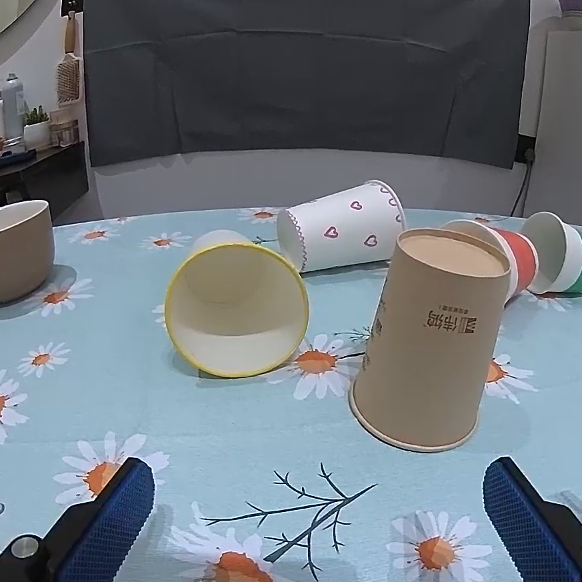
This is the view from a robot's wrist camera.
breadth of the yellow-rimmed cup seen at 238,311:
8 cm
the brown paper cup seen at 429,338 length estimate:
11 cm
foreground pick, the desk seen at 185,466 vs the yellow-rimmed cup seen at 238,311:
the desk
the brown paper cup seen at 429,338 distance from lens:
16 cm
camera depth of the tan mug seen at 5,251:
25 cm
